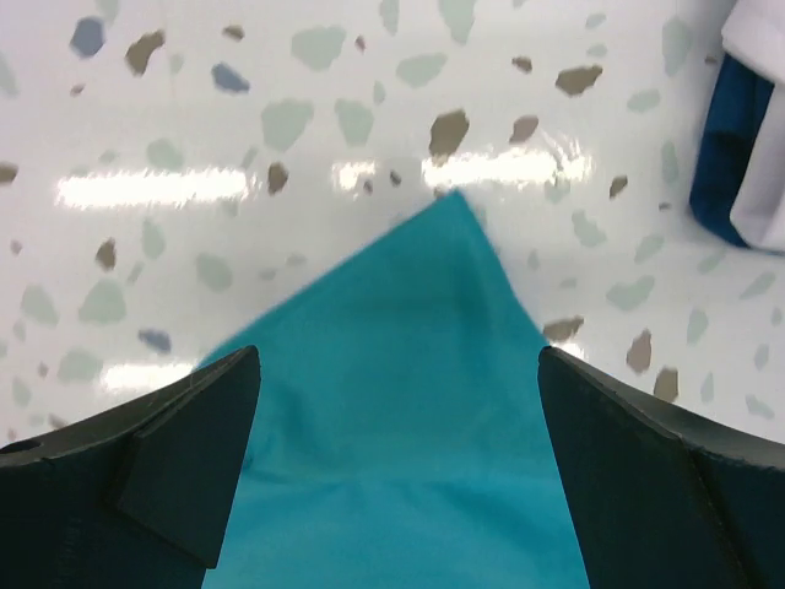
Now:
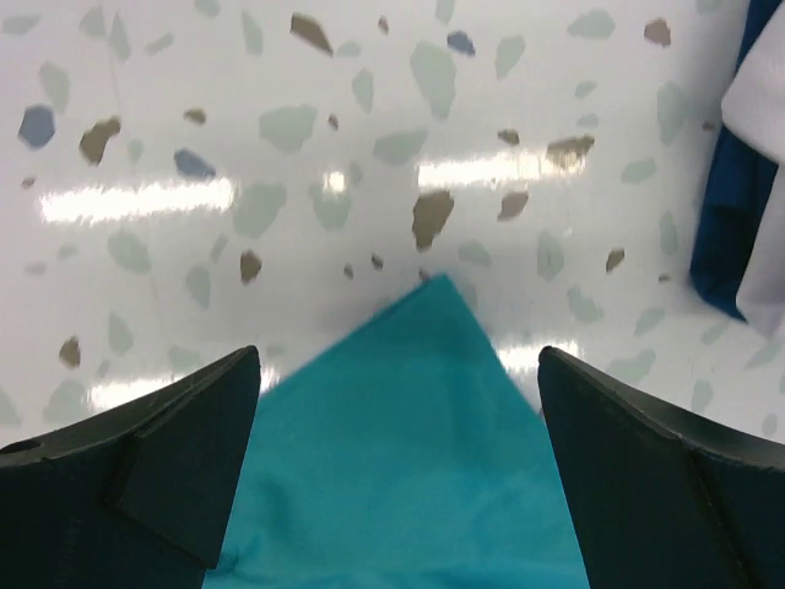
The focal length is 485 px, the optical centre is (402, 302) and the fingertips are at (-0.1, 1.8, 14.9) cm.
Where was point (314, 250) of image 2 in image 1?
[337, 166]
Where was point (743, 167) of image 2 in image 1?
[742, 93]
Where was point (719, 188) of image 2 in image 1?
[718, 116]
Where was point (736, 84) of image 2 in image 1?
[736, 11]
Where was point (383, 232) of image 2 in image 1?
[402, 150]
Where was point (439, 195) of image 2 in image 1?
[456, 116]
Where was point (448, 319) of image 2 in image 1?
[460, 238]
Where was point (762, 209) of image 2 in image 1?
[757, 128]
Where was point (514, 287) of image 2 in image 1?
[523, 208]
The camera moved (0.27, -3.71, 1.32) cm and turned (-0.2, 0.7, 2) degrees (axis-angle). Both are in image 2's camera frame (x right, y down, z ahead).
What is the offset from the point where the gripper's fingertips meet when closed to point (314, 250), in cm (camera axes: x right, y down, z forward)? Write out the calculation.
Same point in image 1: (337, 166)
Lens distortion: small
With the camera's turn undone = (337, 166) rotated by (0.2, -0.7, -2) degrees = (326, 166)
Shift in y = 166 − 250 = -84 px
Pixels from centre = 166 − 302 = -136 px
Depth = (focal length × move down − pixels from centre × move ahead) ÷ shift = (485 × (-3.71) − (-136) × 1.32) ÷ (-84) = (-1799.35 − (-179.52)) ÷ (-84) = -1619.83 ÷ (-84) = 19.3 cm
Right of the camera = (x − centre x) × depth ÷ focal length = (314 − 402) × 19.3 ÷ 485 = -3.5 cm
Down from the camera = (y − centre y) × depth ÷ focal length = (250 − 302) × 19.3 ÷ 485 = -2.1 cm
From the fingertips = (right, down, depth) − fingertips = (-3.5, -2.1, 19.3) − (-0.1, 1.8, 14.9) = (-3.4, -3.9, 4.4) cm
Between the fingers? no
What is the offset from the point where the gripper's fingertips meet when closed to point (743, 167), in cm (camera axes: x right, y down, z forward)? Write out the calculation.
Same point in image 1: (742, 93)
Lens distortion: small
With the camera's turn undone = (742, 93) rotated by (0.2, -0.7, -2) degrees = (726, 81)
Shift in y = 81 − 167 = -86 px
Pixels from centre = 81 − 302 = -221 px
Depth = (focal length × move down − pixels from centre × move ahead) ÷ shift = (485 × (-3.71) − (-221) × 1.32) ÷ (-86) = (-1799.35 − (-291.72)) ÷ (-86) = -1507.63 ÷ (-86) = 17.5 cm
Right of the camera ≈ 12.5 cm
Down from the camera ≈ -5.0 cm
From the fingertips = (right, down, depth) − fingertips = (12.5, -5.0, 17.5) − (-0.1, 1.8, 14.9) = (12.6, -6.8, 2.6) cm
Between the fingers? no
